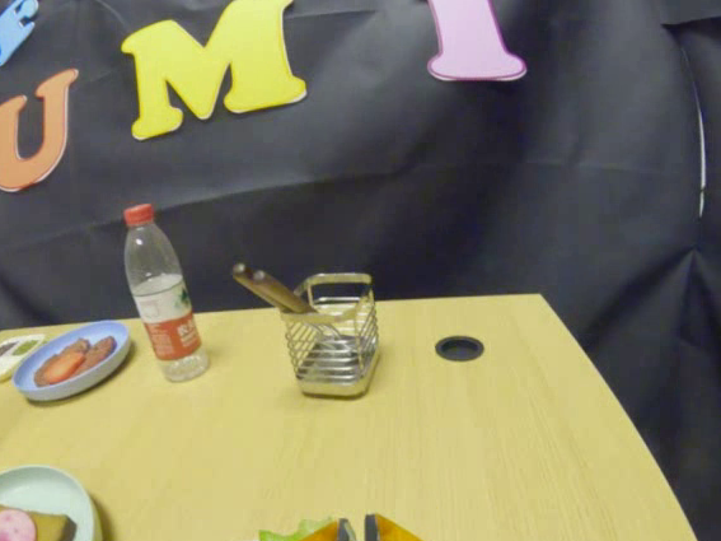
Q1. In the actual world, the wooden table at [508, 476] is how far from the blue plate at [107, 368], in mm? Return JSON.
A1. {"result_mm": 500}

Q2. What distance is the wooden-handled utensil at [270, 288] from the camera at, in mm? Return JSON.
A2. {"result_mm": 326}

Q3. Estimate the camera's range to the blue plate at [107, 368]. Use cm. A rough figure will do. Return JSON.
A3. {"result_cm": 46}

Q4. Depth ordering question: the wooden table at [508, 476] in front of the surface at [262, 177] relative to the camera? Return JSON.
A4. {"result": true}

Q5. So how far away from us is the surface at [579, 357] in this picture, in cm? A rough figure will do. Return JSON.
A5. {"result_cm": 41}

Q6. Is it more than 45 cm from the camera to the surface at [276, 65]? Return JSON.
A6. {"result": true}

